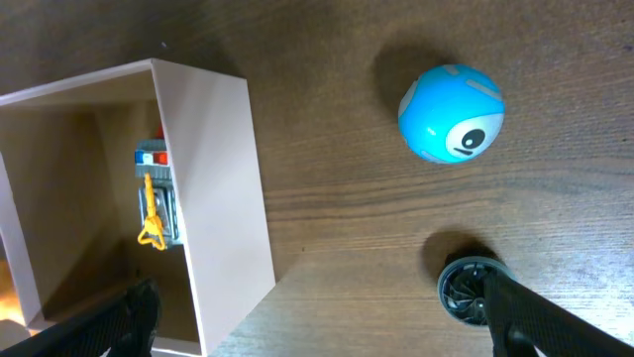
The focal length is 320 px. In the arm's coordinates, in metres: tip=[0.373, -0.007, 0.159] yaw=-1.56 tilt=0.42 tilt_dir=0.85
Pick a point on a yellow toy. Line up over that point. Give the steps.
Yellow toy: pixel (153, 224)
Spot straight below the gripper: (383, 191)
Gap right in the picture ~ -0.153 m
Gap up in the picture ~ -0.020 m
Picture right, in the arm's axes = (cos(yaw), sin(yaw)) = (cos(-1.56), sin(-1.56)) = (0.011, -1.000)
Picture up, in the arm's axes = (-sin(yaw), cos(yaw)) = (1.000, 0.011)
Move = gap right * picture right + gap up * picture up = -0.153 * (0.011, -1.000) + (-0.020) * (1.000, 0.011) = (-0.022, 0.153) m
New position = tip + move = (0.373, -0.007) + (-0.022, 0.153) = (0.351, 0.146) m
Distance to move = sqrt((-0.022)**2 + 0.153**2) = 0.155 m
Lined up already (within 0.02 m)? 0.155 >= 0.02, so no
